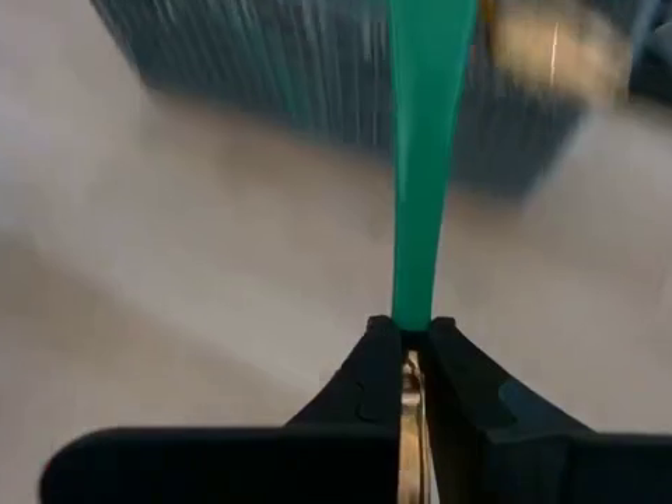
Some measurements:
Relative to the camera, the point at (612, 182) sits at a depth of 30 centimeters.
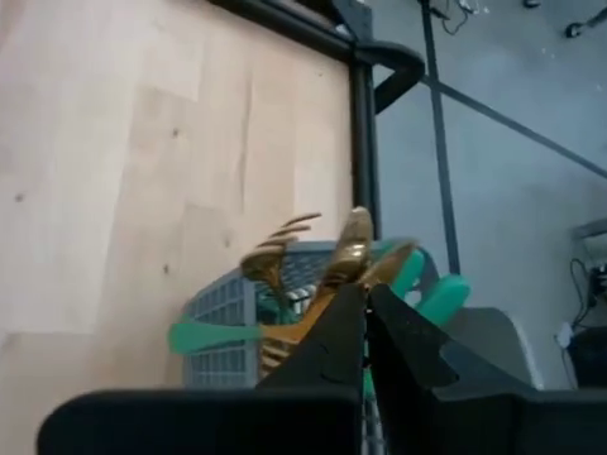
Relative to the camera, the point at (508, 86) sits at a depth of 238 centimeters.
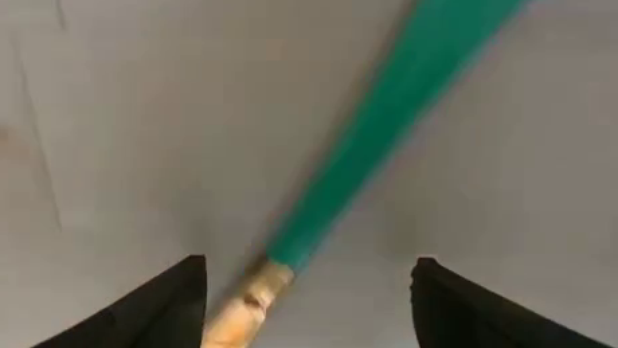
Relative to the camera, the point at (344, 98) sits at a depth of 10 centimeters.
